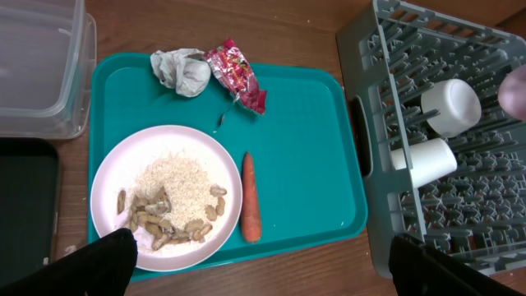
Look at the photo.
Q: By how much, and which way, is the black bin at (24, 205) off to the side of the gripper?
A: Left 0.275 m.
Q: The plate at (164, 197) closer than 0.57 m to the fingertips?
A: Yes.
Q: 0.4 m forward along the gripper axis — would that still leave it short of the black bin at (24, 205)?
A: No.
